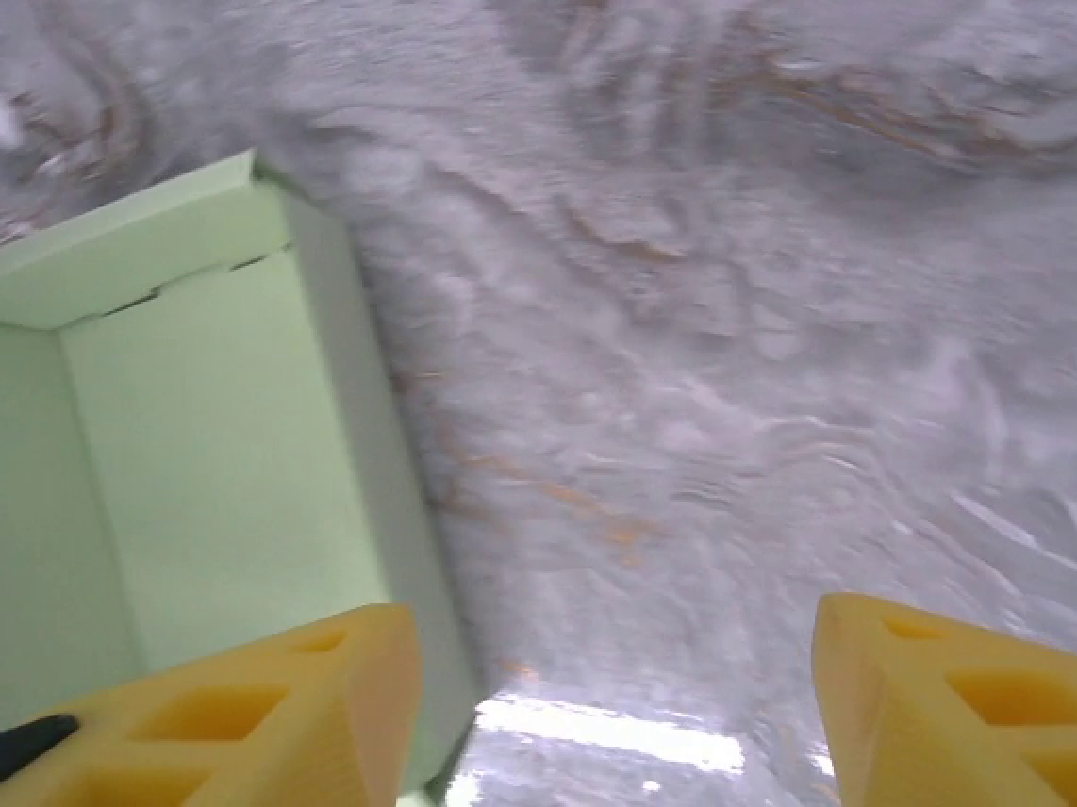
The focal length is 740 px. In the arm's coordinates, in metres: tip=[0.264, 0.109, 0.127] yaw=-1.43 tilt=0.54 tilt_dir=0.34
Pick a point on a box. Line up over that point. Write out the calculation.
Box: pixel (208, 476)
Spot straight below the gripper: (662, 514)
Offset right in the image ≈ -0.136 m
Offset up in the image ≈ 0.013 m
Image right, in the arm's axes = (cos(yaw), sin(yaw)) = (cos(-1.43), sin(-1.43)) = (0.140, -0.990)
Image up, in the arm's axes = (-sin(yaw), cos(yaw)) = (0.990, 0.140)
Move = offset right × image right + offset up × image up = -0.136 × (0.140, -0.990) + 0.013 × (0.990, 0.140) = (-0.006, 0.136) m
Goal = tip + move = (0.264, 0.109) + (-0.006, 0.136) = (0.258, 0.245) m
Distance to move = √((-0.006)² + 0.136²) = 0.136 m
Lined up before the move (within 0.02 m)? 0.136 ≥ 0.02, so no
